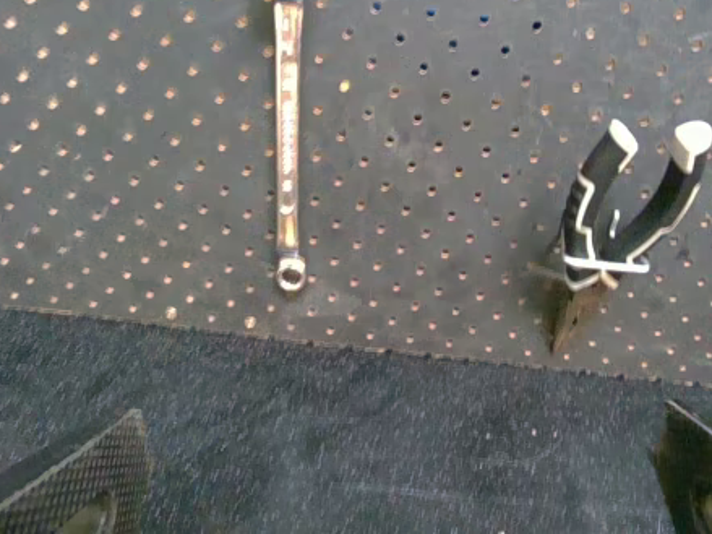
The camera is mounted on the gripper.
What distance separates the wrench at pixel (287, 129) from the camera? I need it in mm. No need to be exact. Format: JSON

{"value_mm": 277}

Say whether the arm needs to shift left or right to align with the wrench at pixel (287, 129). Format: JSON

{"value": "left"}

